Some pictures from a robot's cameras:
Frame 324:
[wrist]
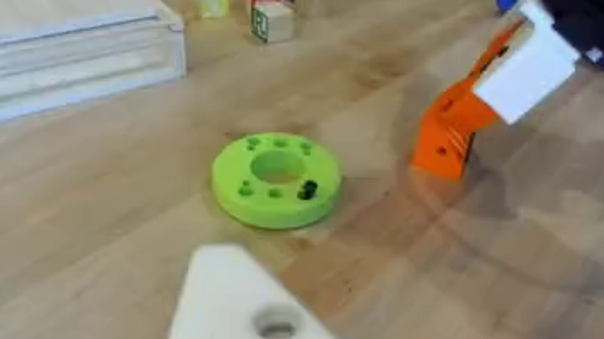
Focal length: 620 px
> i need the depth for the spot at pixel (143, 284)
368mm
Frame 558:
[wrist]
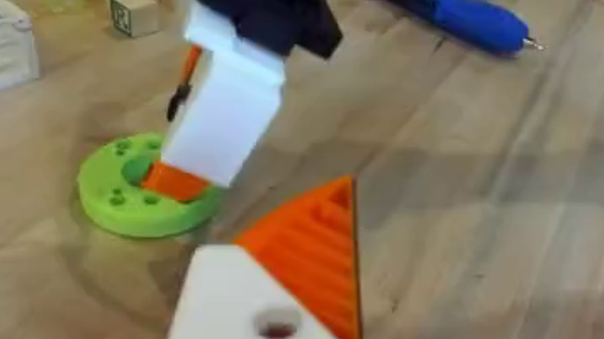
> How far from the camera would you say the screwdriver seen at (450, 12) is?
667mm
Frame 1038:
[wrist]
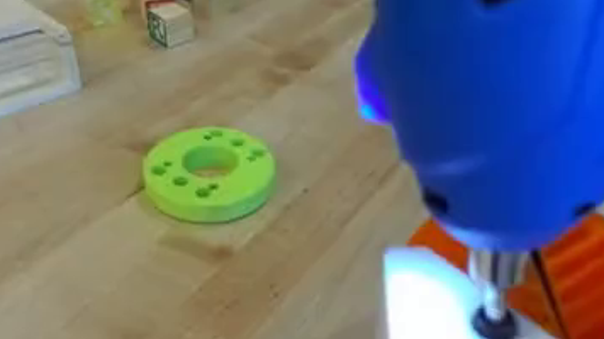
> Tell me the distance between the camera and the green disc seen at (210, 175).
444mm
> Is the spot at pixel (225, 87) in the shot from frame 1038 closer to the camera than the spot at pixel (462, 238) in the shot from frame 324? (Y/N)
N
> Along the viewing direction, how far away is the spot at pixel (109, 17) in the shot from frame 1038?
631mm
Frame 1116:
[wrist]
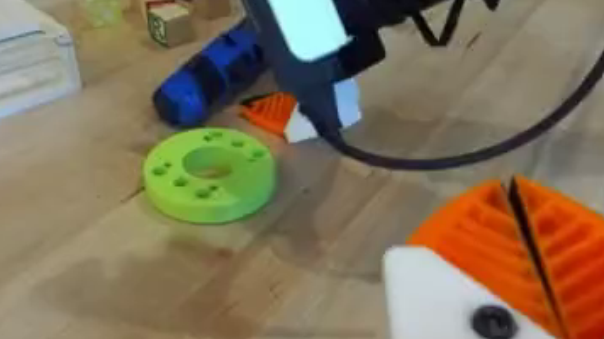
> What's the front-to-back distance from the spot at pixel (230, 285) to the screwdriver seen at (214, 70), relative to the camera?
134mm
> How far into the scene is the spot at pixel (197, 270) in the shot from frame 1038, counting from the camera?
379mm
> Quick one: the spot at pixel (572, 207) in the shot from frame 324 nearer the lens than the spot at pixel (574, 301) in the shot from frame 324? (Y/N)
N
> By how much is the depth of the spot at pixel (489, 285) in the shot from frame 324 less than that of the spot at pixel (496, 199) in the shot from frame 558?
77mm
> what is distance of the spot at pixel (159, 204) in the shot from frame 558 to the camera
388mm
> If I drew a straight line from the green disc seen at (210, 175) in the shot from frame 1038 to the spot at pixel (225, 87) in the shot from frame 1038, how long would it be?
132mm
